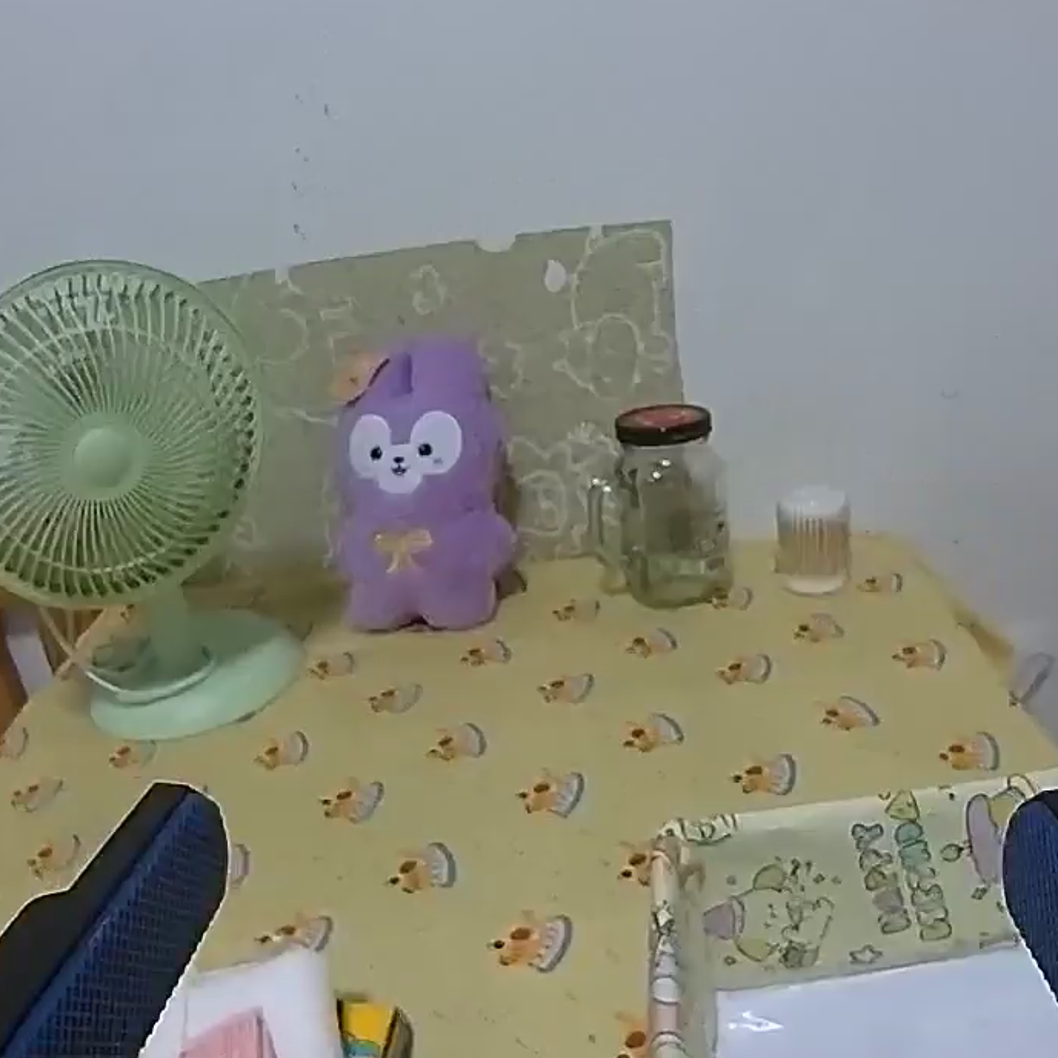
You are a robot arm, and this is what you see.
Prompt: Width across the purple plush rabbit, please.
[A] 8.3 centimetres
[B] 5.6 centimetres
[C] 3.8 centimetres
[D] 12.3 centimetres
Response: D

Prompt: How far away does the yellow patterned box at (854, 884) sit from the point where this was shot?
[A] 68.5 centimetres
[B] 146.3 centimetres
[C] 32.1 centimetres
Response: C

Prompt: What's the end-to-end length of the purple plush rabbit?
[A] 12.1 centimetres
[B] 22.1 centimetres
Response: B

Prompt: What's the distance to the purple plush rabbit from the camera position?
[A] 68.8 centimetres
[B] 139.5 centimetres
Response: A

